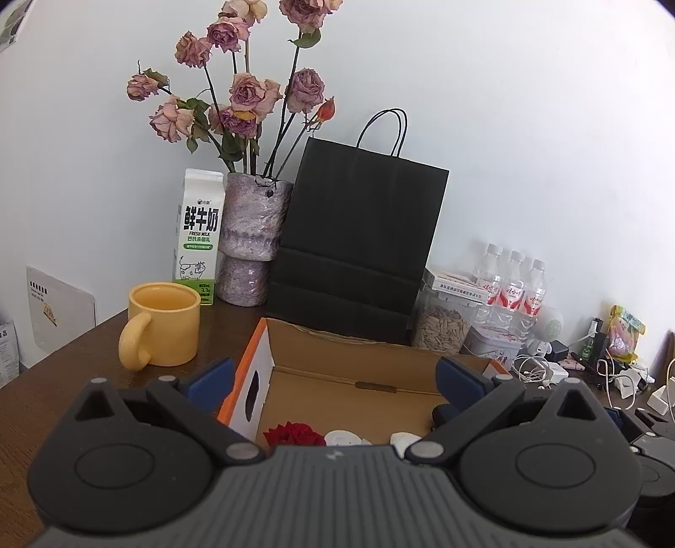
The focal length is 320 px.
(1) From the camera, how far is the spot at pixel 194,240?
[A] 12 centimetres [B] 24 centimetres [C] 49 centimetres [D] 6 centimetres
Solution: [C] 49 centimetres
(2) From the camera's point of view, how much farther is the spot at pixel 246,79 than the spot at pixel 237,404?
[A] 57 centimetres [B] 15 centimetres [C] 8 centimetres [D] 30 centimetres
Solution: [B] 15 centimetres
(3) what is distance of the spot at pixel 568,224 to the camera
[A] 60 centimetres [B] 89 centimetres
Solution: [A] 60 centimetres
(4) what is distance of the spot at pixel 449,438 to the camera
[A] 6 centimetres [B] 5 centimetres
Solution: [A] 6 centimetres
(5) The spot at pixel 294,264 is how far from the camera?
[A] 96 centimetres [B] 55 centimetres
Solution: [B] 55 centimetres
